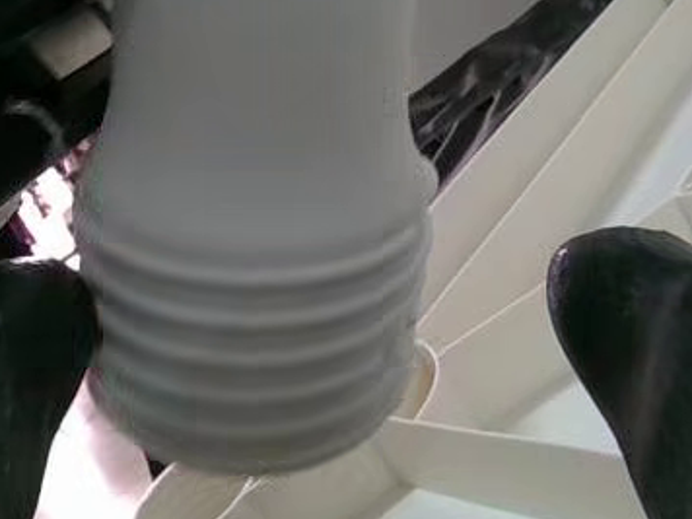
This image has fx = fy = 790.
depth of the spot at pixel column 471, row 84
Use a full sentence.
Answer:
In camera coordinates, the spot at pixel column 471, row 84 has a depth of 0.656 meters.
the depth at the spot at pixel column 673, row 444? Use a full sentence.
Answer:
From the lens, the spot at pixel column 673, row 444 is about 0.083 meters away.
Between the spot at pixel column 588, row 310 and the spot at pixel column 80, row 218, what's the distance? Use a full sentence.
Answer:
The 3D distance between the spot at pixel column 588, row 310 and the spot at pixel column 80, row 218 comes to 0.062 meters.
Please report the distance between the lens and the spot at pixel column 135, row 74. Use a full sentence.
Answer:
Measured from the camera, the spot at pixel column 135, row 74 is 0.083 meters away.
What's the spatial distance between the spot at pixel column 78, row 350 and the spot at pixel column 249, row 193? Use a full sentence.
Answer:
The 3D distance between the spot at pixel column 78, row 350 and the spot at pixel column 249, row 193 comes to 0.026 meters.
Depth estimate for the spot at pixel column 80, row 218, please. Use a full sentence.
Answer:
The distance from the camera to the spot at pixel column 80, row 218 is 0.090 meters.
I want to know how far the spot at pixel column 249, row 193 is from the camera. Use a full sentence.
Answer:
The z-distance from the camera to the spot at pixel column 249, row 193 is 0.085 meters.
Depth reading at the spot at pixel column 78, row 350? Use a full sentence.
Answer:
The z-distance from the camera to the spot at pixel column 78, row 350 is 0.085 meters.
